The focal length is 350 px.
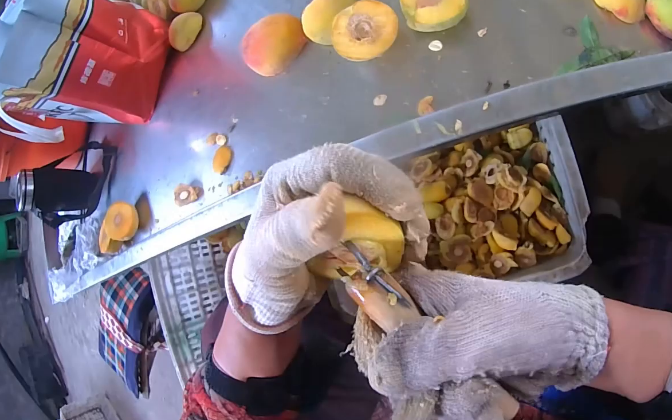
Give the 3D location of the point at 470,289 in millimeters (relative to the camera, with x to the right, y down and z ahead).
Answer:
(64, 38, 157)

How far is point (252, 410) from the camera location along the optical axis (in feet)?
0.728

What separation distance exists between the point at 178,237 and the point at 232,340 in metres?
0.208

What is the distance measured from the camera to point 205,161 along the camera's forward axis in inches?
16.90

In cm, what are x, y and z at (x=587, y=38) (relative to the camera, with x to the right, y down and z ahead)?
(22.3, -16.7, 23.5)

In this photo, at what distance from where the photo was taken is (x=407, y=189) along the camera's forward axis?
0.159m

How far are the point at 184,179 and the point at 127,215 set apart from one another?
0.129 metres

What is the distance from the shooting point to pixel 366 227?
0.163m

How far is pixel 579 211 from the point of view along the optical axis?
1.110 feet

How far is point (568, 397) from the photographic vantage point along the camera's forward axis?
193mm

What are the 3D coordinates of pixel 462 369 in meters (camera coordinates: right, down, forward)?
(0.053, 0.069, 0.133)

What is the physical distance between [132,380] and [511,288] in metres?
1.023

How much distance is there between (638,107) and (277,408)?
58.2 cm

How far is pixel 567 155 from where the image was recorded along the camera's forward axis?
13.48 inches

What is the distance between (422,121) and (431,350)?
175 mm

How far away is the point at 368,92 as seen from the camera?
1.088 ft

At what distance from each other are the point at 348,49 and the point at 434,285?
0.781ft

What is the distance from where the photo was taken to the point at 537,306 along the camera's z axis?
13.8 centimetres
